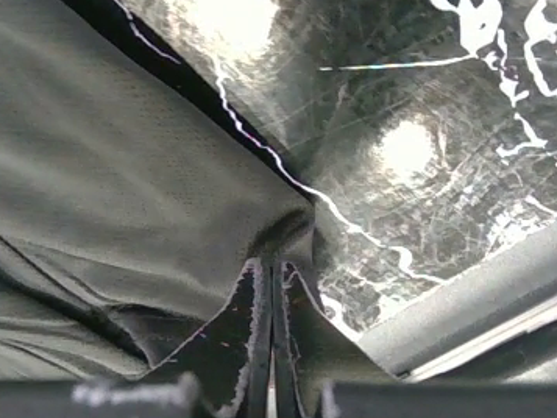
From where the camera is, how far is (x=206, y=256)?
0.166 metres

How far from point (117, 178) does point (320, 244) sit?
5.7cm

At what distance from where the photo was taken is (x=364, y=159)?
0.149 metres

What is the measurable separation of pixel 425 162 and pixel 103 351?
11.5 cm

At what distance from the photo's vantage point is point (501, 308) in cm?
18.8

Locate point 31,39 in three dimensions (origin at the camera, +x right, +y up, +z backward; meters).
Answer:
(-0.054, 0.037, -0.133)

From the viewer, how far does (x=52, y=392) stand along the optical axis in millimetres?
34

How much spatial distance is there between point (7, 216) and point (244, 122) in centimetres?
6.9

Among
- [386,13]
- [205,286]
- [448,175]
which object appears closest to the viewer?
[386,13]

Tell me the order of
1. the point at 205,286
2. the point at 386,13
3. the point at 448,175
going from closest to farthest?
1. the point at 386,13
2. the point at 448,175
3. the point at 205,286

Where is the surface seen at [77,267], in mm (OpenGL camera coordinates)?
(-58, -17, -175)

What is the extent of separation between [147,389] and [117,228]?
0.436 ft

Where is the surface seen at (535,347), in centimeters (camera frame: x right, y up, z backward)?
(7.9, -4.3, -18.8)

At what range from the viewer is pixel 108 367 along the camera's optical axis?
0.198 m

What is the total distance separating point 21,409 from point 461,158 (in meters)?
0.127

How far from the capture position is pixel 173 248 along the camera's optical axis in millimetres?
166

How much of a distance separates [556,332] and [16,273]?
162 millimetres

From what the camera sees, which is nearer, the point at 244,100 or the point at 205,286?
the point at 244,100

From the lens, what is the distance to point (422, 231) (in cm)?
16.1

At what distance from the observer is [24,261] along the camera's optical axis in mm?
176

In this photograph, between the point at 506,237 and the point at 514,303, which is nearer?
the point at 506,237

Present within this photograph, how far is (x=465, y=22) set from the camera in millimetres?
124

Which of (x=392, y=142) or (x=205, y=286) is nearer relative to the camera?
(x=392, y=142)
